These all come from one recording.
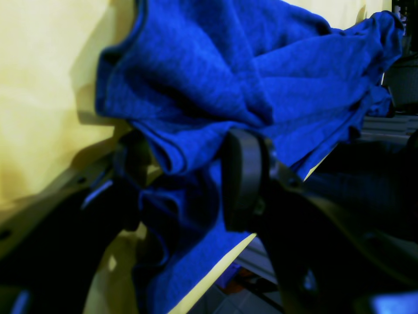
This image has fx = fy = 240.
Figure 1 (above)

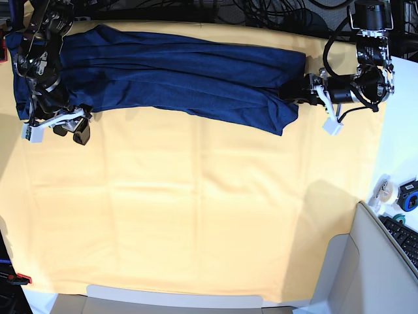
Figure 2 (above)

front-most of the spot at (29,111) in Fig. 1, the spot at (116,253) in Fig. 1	The spot at (29,111) in Fig. 1
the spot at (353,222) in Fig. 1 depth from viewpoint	6.5 centimeters
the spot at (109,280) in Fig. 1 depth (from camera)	12.2 centimeters
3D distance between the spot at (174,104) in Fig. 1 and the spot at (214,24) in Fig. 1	4.8 centimeters
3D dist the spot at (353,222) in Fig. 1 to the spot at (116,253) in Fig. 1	10.6 centimeters
